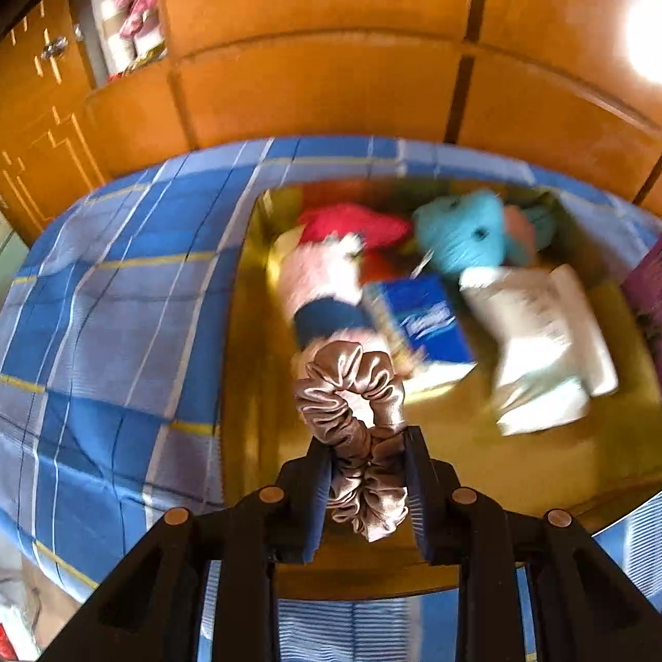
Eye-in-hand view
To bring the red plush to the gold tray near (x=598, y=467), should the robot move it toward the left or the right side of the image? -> right
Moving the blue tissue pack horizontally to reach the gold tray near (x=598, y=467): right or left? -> right
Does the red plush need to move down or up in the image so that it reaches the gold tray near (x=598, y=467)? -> down
